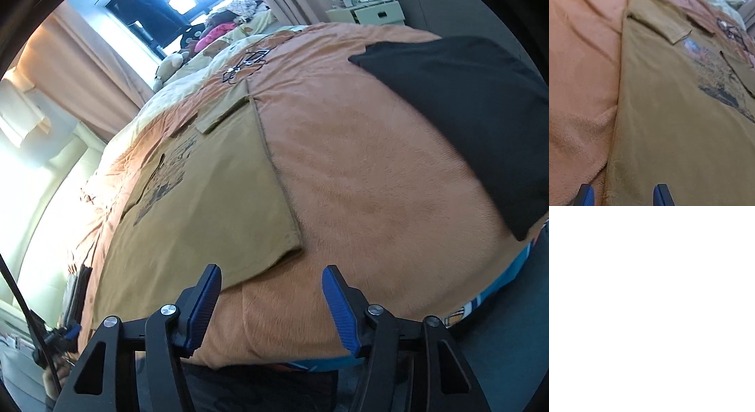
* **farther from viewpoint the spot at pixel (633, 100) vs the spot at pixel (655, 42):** the spot at pixel (655, 42)
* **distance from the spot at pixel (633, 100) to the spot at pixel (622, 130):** 5.0 centimetres
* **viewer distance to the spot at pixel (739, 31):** 102.4 centimetres
